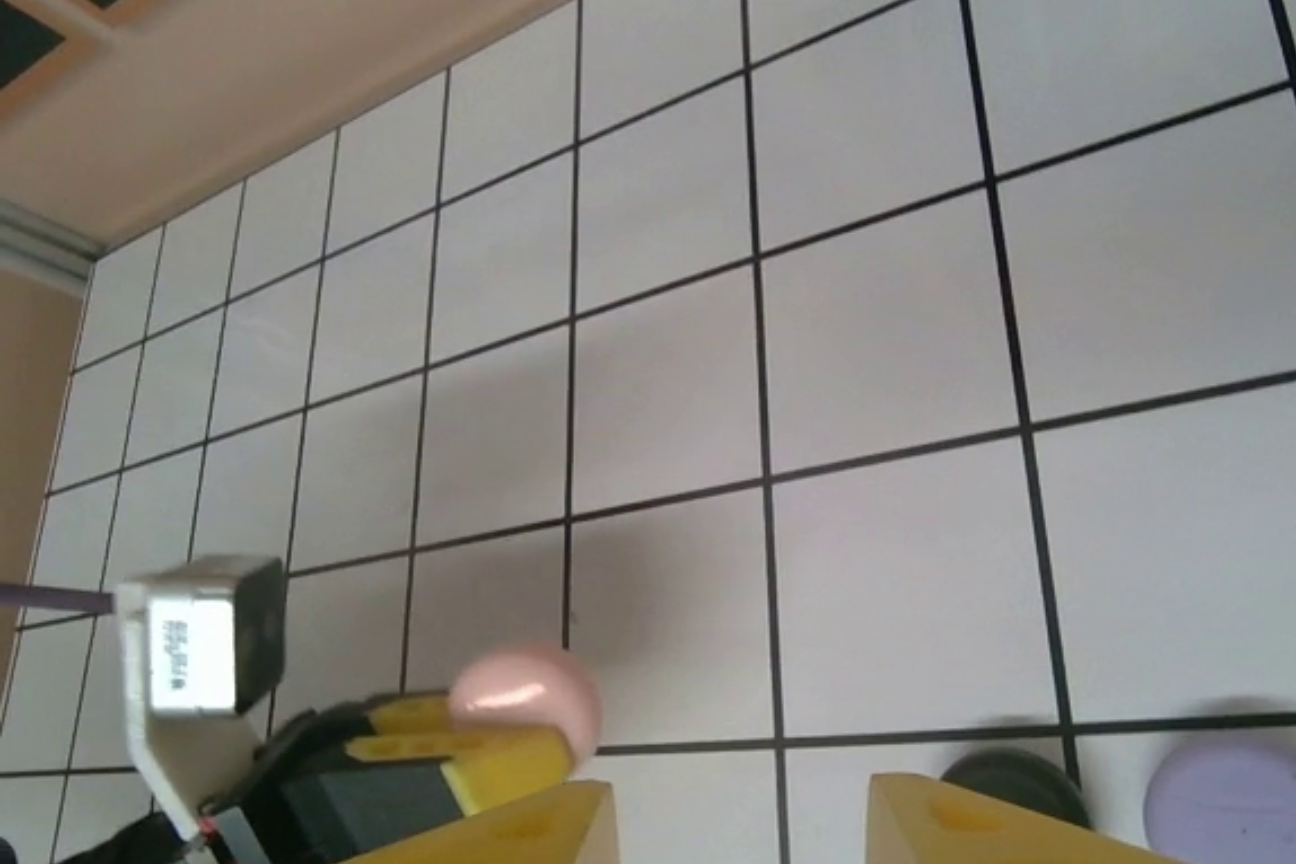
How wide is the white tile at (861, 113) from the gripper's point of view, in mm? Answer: My estimate is 93 millimetres.
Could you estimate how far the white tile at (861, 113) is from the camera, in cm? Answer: About 37.3 centimetres.
